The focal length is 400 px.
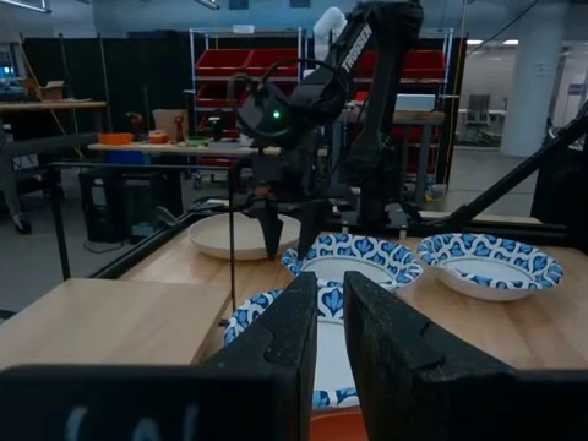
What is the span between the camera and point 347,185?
1.714 feet

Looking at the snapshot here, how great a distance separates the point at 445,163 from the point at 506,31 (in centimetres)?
188.7

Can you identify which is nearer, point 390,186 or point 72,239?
point 390,186

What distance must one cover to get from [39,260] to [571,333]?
2906 mm

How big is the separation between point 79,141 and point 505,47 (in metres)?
4.193

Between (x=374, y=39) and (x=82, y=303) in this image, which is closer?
(x=82, y=303)

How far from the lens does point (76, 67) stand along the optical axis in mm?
3814

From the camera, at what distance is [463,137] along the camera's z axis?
433.9 centimetres

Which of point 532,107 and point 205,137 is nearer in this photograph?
point 205,137

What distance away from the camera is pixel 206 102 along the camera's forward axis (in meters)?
3.374

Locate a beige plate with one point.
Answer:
[222,239]

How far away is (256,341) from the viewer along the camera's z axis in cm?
6.7

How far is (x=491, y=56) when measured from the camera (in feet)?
13.613

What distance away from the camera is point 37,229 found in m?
3.131

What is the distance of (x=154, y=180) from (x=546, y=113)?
3.899 metres

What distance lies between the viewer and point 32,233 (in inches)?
120.92

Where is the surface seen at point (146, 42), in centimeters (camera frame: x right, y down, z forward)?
(-136.5, -164.9, 368.7)

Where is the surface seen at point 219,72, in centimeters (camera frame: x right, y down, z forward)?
(-62.7, -125.1, 337.9)
